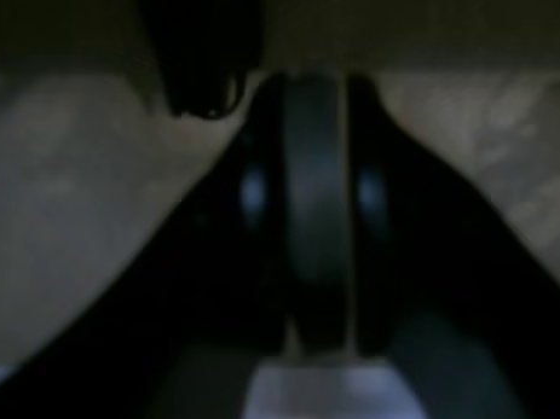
Please tell me the depth of point [431, 51] as seen from the camera.
71.1 centimeters
Which one is closer up, point [44, 186] or point [523, 30]?
Point [523, 30]
Which is closer to where the photo was taken from, point [85, 250] or point [483, 105]?
Point [483, 105]
Guess how far point [30, 174] is from the lens.
93.5 centimeters
Could you check if point [463, 71] is closer to the camera than 100 centimeters? Answer yes or no.
Yes
